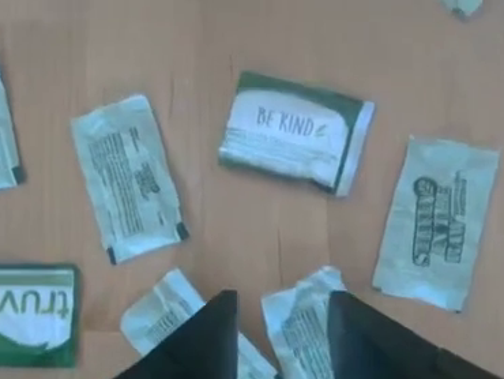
1. wrist cam: the green packet at (12, 326) above or below the jaws' center line, how far
In inches, please.
down by 1.3
2. Does the end effector have to travel left to line up with the green packet at (12, 326)? (yes/no)
yes
3. Relative to my gripper, is the green-and-white packet at (297, 306) on the left or the right?
right
